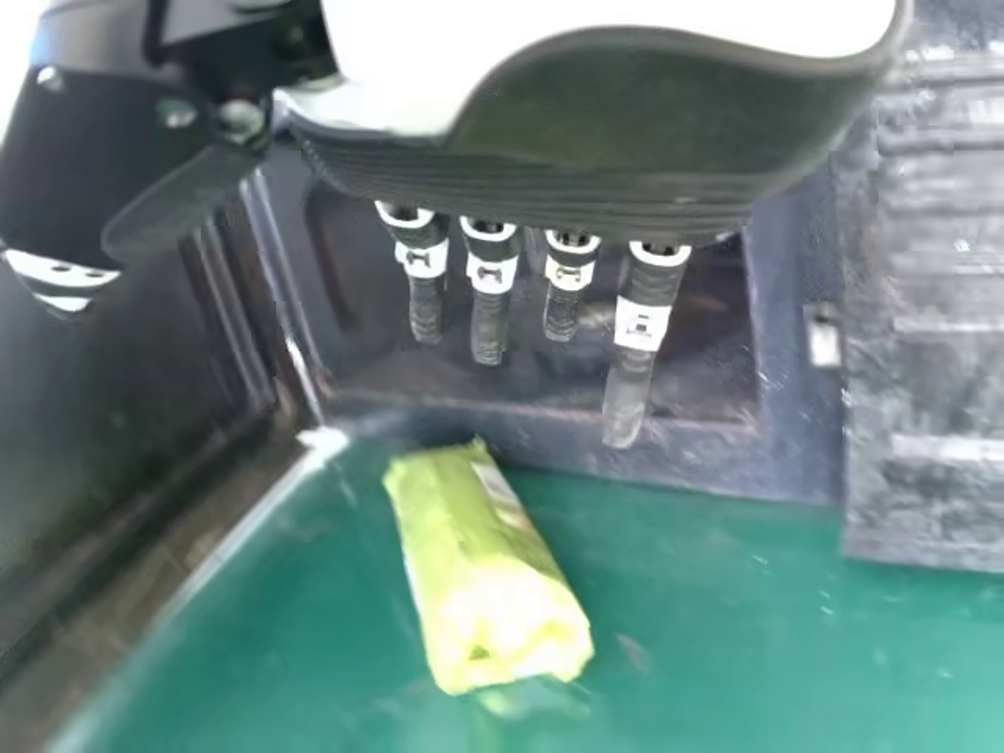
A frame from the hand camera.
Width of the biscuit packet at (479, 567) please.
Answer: Looks like 5.4 cm.
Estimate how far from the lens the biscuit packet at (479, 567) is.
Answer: About 18.5 cm from the camera.
